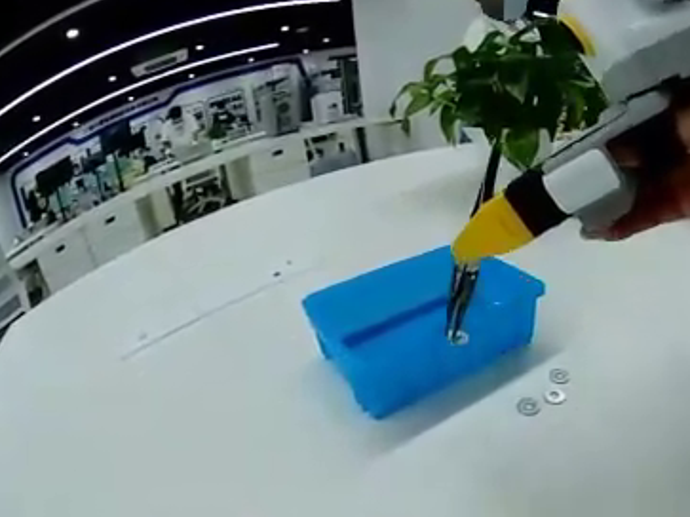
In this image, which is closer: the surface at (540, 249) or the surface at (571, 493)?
The surface at (571, 493).
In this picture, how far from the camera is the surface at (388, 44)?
Roughly 2845mm from the viewpoint.
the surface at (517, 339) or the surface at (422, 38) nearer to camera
The surface at (517, 339) is closest.
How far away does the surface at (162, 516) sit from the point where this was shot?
Roughly 224mm.
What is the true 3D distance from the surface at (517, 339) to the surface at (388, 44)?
3101mm
